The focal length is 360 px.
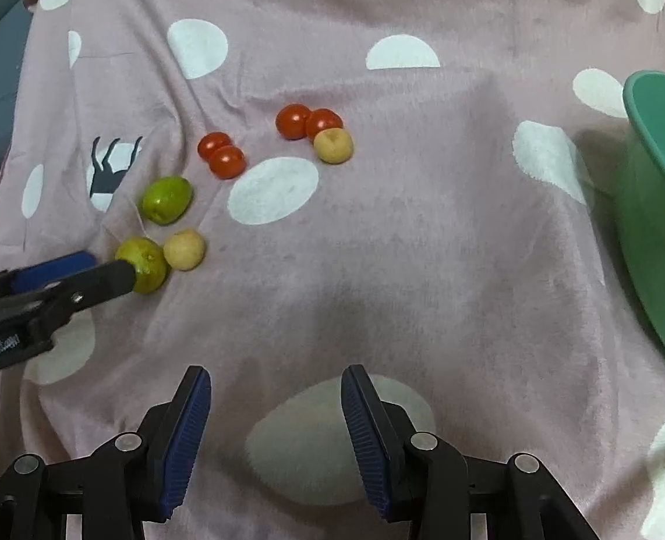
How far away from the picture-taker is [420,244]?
0.622 feet

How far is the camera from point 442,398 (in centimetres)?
13.0

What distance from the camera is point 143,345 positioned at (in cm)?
18.3

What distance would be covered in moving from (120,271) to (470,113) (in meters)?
0.241

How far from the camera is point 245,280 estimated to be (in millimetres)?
202

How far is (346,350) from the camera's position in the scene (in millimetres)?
162

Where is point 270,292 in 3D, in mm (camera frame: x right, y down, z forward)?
(-34, 13, 193)

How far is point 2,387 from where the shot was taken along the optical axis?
17.8 centimetres

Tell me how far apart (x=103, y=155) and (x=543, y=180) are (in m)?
0.349

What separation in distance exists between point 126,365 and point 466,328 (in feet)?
0.582

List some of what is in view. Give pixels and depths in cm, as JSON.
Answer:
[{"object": "oval fruit", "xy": [147, 260], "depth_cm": 20.0}]

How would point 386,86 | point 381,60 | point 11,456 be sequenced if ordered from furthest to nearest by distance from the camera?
1. point 381,60
2. point 386,86
3. point 11,456

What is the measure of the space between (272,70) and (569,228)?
0.889ft

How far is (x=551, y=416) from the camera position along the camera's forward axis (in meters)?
0.101

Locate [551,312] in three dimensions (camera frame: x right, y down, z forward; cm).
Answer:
(8.9, 1.6, 12.5)

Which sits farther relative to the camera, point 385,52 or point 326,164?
point 385,52

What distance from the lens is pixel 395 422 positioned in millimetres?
87

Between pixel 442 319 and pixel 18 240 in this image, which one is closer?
pixel 442 319
